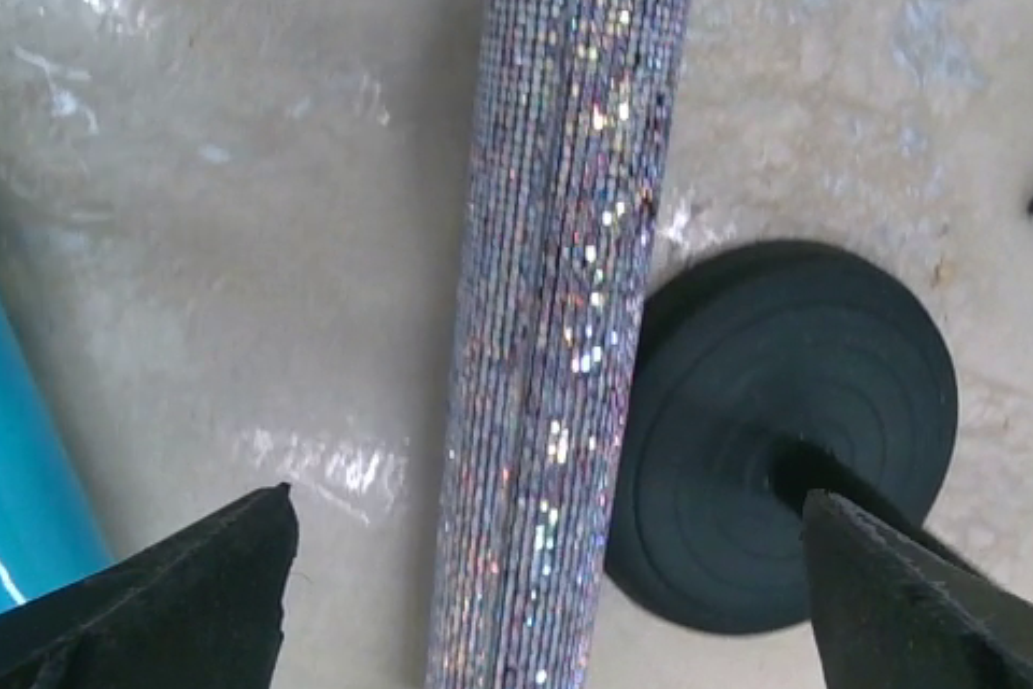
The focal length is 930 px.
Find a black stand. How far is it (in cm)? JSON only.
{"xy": [790, 436], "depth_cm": 23.2}
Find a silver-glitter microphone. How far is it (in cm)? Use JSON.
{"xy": [567, 352], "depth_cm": 17.8}
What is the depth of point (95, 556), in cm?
18.2
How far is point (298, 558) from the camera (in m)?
0.219
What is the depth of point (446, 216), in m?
0.204
